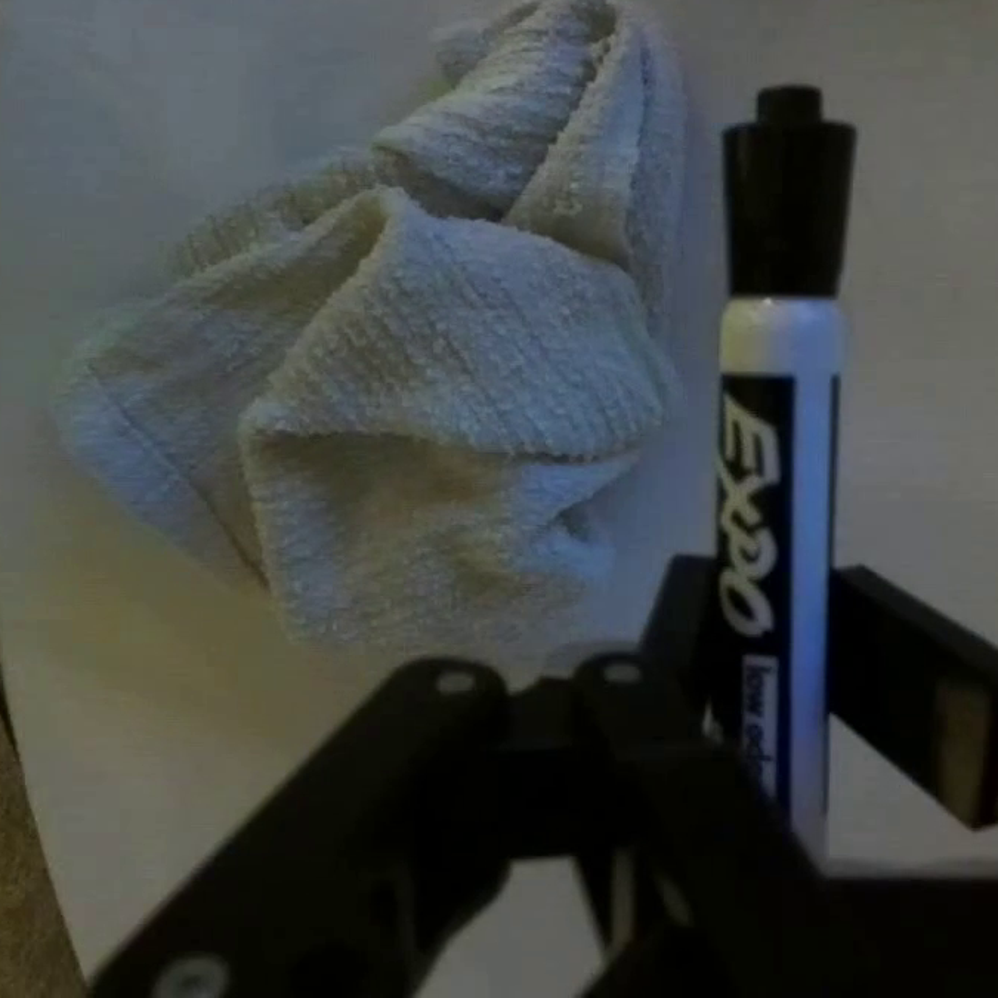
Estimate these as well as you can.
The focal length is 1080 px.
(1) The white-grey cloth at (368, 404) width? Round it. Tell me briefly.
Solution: I'd estimate 10 centimeters.
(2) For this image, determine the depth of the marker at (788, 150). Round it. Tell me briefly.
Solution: That's 14 centimeters.
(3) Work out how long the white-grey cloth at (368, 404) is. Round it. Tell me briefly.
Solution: 16 centimeters or so.
